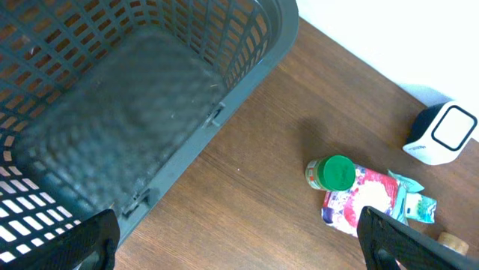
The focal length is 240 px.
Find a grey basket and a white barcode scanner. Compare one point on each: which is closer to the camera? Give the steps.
Grey basket: pixel (130, 74), depth ≈ 46.8 cm
White barcode scanner: pixel (444, 124), depth ≈ 51.5 cm
Compare the depths: 46.8 < 51.5
Closer: grey basket
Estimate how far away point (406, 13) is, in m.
0.457
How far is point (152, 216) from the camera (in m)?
0.463
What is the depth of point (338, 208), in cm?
47.1
